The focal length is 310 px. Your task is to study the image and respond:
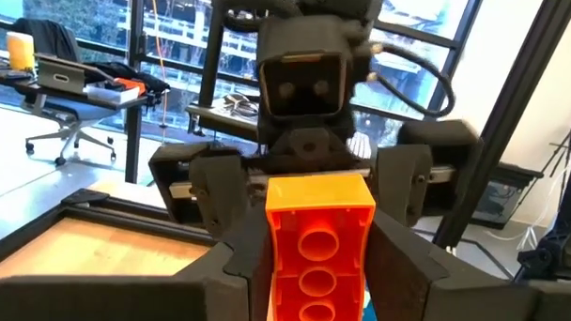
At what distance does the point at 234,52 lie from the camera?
10.101 feet

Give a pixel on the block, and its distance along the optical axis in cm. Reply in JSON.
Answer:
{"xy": [320, 239], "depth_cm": 9.0}

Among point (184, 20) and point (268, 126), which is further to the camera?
point (184, 20)

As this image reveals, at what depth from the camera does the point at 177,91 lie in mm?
3290

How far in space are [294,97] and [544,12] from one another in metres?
0.503

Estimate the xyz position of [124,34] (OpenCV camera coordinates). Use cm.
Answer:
(-166.1, -130.2, 316.6)

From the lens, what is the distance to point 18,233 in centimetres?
48.6

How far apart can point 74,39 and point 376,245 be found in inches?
133.22

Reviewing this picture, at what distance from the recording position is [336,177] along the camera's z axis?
10.0cm

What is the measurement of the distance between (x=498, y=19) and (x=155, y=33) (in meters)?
3.246

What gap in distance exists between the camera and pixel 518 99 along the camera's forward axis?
482mm

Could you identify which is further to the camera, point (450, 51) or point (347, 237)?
point (450, 51)

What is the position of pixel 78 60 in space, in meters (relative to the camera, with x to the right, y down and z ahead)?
(-1.768, -0.853, 2.622)

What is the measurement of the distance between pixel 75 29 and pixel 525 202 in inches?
196.37

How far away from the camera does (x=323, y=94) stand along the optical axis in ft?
0.582

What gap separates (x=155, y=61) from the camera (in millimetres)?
3231

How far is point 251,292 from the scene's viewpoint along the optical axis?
0.209ft

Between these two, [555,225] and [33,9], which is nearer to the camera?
[555,225]
